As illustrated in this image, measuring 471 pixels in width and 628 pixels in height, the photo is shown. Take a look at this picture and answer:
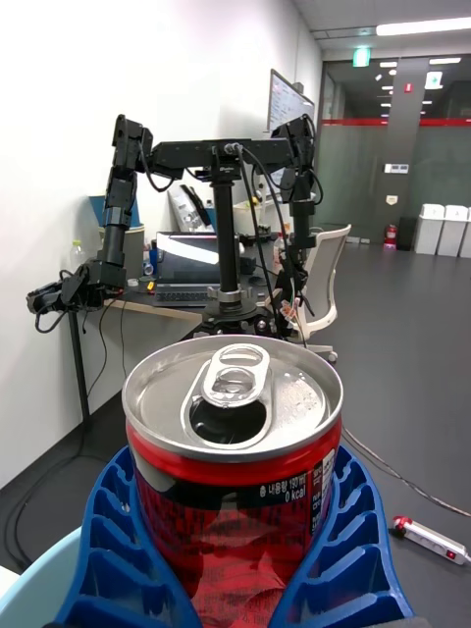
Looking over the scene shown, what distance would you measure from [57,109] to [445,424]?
2.302m

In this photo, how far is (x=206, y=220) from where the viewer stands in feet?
7.793

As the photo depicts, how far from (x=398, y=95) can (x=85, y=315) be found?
5771 millimetres

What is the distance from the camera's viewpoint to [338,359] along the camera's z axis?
8.636 feet

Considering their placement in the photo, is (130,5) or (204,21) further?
(204,21)

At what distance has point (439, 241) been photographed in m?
5.606

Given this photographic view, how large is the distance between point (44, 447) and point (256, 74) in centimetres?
325.2

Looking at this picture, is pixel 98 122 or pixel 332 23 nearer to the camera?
pixel 98 122

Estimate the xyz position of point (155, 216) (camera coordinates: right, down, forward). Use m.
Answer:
(-0.433, -0.572, 2.187)

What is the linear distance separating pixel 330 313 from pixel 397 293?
6.755 ft

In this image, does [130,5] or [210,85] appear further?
[210,85]

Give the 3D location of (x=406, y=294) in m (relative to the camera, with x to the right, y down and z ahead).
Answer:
(1.796, -0.228, 3.943)

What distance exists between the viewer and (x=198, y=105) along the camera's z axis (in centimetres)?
242.1

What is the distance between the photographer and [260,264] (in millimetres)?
2014

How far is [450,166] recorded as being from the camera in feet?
17.789

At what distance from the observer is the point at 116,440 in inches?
71.32

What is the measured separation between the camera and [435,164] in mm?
5516
